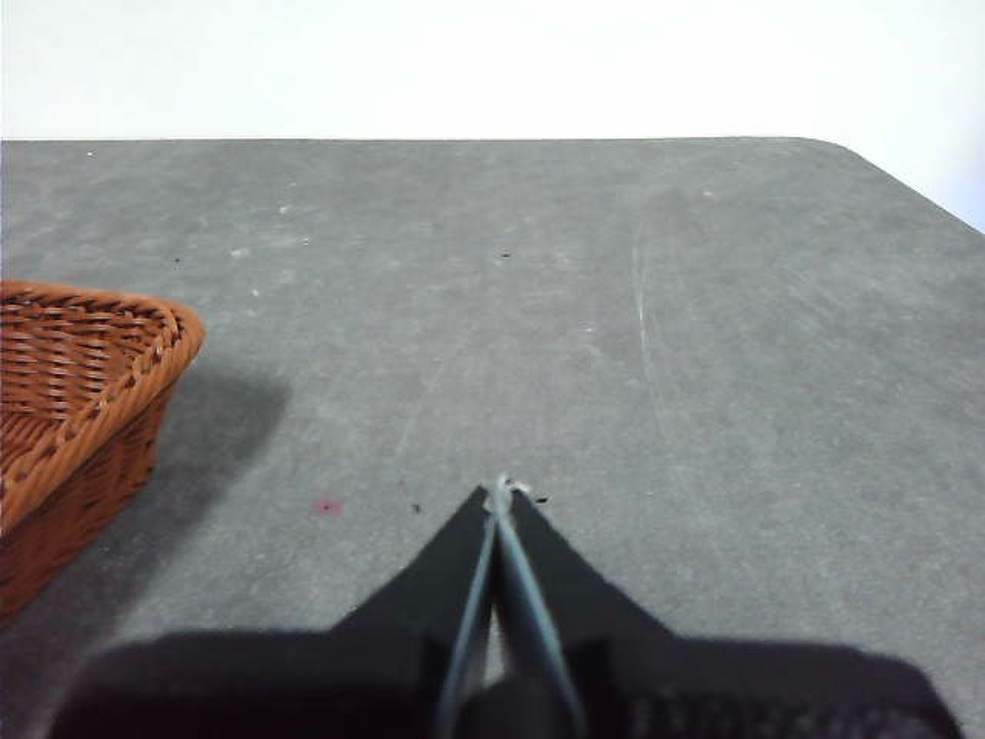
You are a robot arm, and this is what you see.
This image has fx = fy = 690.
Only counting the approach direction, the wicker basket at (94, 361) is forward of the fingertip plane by 0.165 m.
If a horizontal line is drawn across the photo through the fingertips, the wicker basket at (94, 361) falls above it.
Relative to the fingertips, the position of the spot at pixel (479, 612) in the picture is lower.
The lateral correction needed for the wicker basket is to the left.
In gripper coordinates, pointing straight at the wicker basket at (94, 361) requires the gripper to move down.
